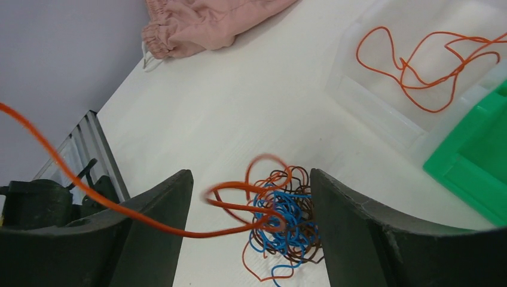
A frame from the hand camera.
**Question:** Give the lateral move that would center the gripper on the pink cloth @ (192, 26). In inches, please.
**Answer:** The lateral offset of the pink cloth from the gripper fingertips is 3.7 in left.

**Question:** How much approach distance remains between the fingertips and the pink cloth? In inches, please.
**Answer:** Ignoring sideways offset, the pink cloth is ahead of the fingertips along the gripper's pointing direction by 12.7 in.

